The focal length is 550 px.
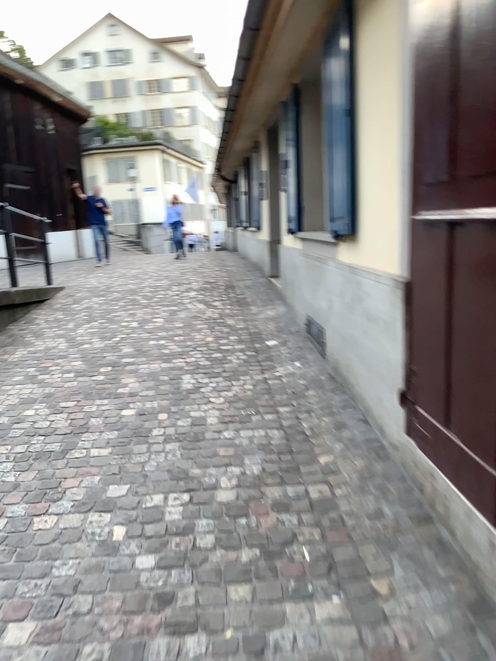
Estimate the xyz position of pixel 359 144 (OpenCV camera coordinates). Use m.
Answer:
(0.58, -0.93, 2.85)

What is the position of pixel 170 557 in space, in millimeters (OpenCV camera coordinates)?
(-288, 884, 2062)

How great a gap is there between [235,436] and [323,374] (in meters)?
1.11

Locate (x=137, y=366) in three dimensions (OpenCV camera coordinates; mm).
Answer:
(-862, 341, 4289)

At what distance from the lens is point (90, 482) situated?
103 inches

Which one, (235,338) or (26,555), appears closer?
(26,555)

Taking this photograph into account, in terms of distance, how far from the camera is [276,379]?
390 centimetres

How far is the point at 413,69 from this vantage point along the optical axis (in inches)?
79.8

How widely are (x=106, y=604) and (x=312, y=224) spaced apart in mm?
3189

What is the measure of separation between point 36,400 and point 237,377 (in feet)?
4.57

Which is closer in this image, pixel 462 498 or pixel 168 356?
pixel 462 498

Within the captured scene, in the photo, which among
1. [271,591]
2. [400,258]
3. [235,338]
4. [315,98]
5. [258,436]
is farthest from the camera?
[235,338]

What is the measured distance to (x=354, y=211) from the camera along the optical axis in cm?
302

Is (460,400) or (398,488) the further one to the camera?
(398,488)

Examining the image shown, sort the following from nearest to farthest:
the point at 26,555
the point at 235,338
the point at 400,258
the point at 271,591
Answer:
1. the point at 271,591
2. the point at 26,555
3. the point at 400,258
4. the point at 235,338

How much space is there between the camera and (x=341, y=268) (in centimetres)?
338

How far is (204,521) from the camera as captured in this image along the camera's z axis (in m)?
2.28

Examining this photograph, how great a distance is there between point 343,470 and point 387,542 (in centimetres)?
56

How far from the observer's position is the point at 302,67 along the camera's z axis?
4.50 metres

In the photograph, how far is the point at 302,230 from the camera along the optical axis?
4.70 m

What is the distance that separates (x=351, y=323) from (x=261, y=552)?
1535mm

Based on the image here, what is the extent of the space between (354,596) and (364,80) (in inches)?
91.2

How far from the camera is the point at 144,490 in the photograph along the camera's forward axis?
2525 millimetres
